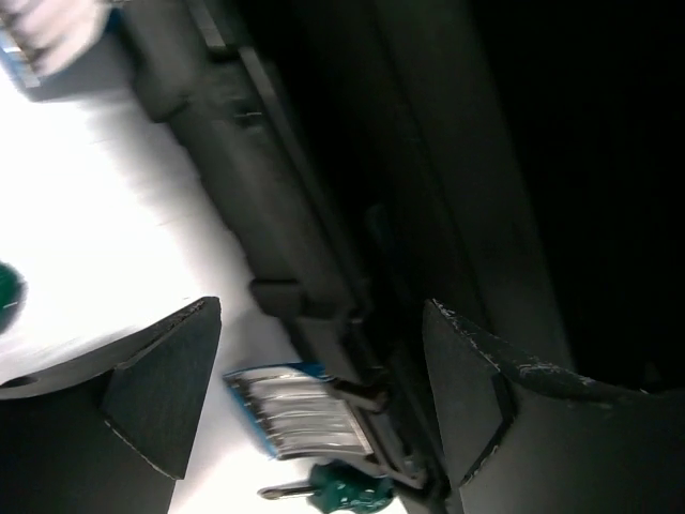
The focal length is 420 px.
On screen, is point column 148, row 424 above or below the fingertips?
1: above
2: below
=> 2
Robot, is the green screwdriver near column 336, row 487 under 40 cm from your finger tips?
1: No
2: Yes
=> 2
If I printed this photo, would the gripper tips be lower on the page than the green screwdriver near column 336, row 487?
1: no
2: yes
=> 1
